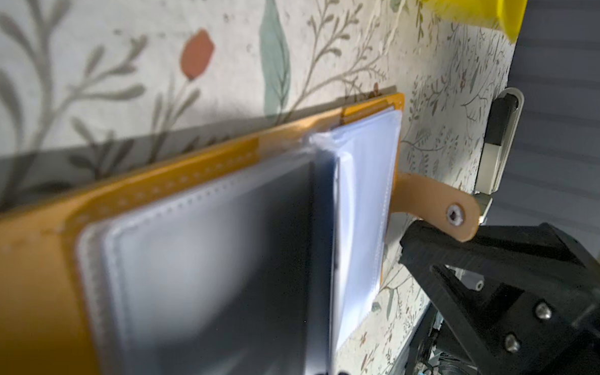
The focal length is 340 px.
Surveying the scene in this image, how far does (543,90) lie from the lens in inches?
22.70

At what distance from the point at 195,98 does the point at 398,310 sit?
0.257m

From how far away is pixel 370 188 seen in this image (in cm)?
13.7

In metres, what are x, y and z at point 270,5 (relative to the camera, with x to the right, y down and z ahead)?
(-0.007, -0.040, 0.083)

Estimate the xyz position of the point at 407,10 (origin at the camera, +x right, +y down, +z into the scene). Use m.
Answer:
(0.048, -0.073, 0.149)

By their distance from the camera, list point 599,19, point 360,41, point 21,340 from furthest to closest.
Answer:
1. point 599,19
2. point 360,41
3. point 21,340

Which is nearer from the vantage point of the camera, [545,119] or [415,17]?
[415,17]

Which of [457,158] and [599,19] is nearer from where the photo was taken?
[457,158]

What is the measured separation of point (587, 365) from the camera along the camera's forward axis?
130 mm

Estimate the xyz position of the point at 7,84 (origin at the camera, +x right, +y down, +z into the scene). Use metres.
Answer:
(-0.038, -0.013, 0.049)

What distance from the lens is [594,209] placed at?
0.561 m

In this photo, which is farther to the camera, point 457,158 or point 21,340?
point 457,158

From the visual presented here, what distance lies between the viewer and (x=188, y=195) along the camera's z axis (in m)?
0.066

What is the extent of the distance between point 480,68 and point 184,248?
0.357 metres

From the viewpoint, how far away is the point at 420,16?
0.543 feet

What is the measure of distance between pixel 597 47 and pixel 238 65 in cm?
69.5

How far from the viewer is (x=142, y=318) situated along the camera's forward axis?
2.50 inches

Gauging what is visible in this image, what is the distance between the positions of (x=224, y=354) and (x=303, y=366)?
4.9 cm

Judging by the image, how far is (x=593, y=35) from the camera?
52.4cm

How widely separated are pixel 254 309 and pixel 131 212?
45mm

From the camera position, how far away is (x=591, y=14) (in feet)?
1.710

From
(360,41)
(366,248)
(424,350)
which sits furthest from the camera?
(424,350)

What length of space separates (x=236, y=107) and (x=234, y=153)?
11mm
